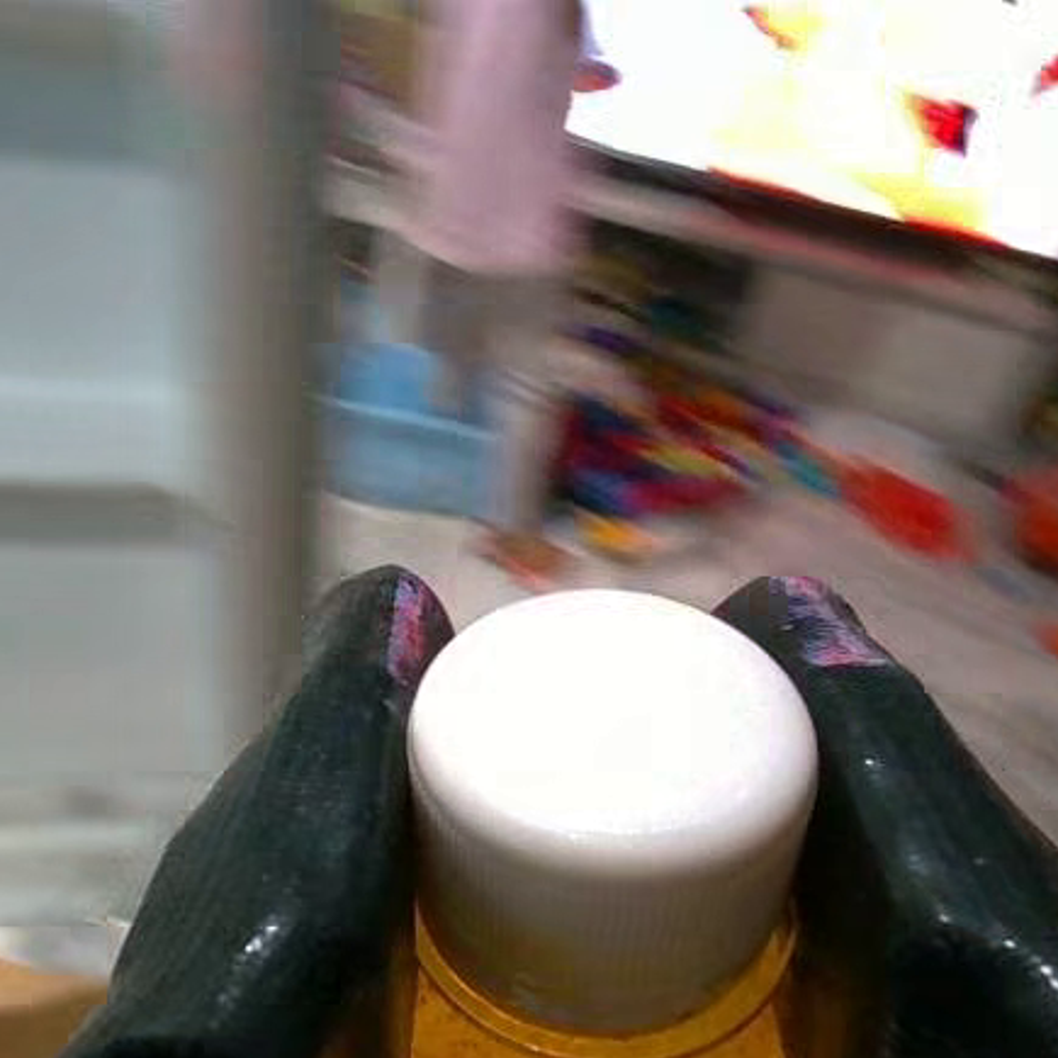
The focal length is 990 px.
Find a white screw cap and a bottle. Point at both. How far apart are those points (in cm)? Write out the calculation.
White screw cap: pixel (611, 769), depth ~ 6.4 cm
Bottle: pixel (604, 1013), depth ~ 6.8 cm
Difference across the image ~ 1.8 cm
Depth difference = 6.8 - 6.4 = 0.4 cm
Distance = sqrt(difference across the image**2 + depth difference**2) = sqrt(1.8**2 + 0.4**2) = 1.8 cm
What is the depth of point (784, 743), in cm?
6.7
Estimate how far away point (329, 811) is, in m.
0.061
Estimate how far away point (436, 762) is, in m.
0.066
